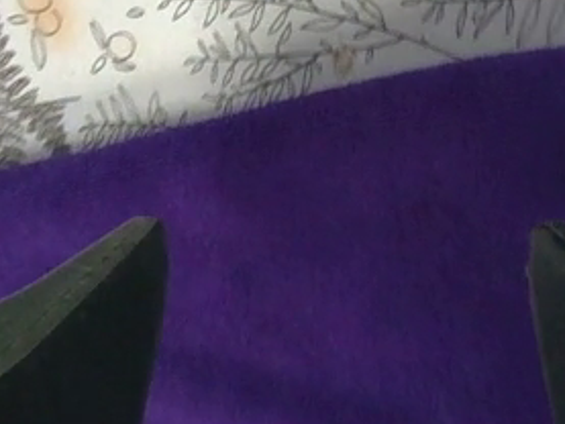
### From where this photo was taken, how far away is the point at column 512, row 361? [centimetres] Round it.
17 cm

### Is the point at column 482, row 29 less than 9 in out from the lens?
yes

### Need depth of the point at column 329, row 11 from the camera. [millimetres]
170 mm

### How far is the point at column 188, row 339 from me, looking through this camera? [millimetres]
204 mm

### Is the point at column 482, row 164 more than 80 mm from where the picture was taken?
yes

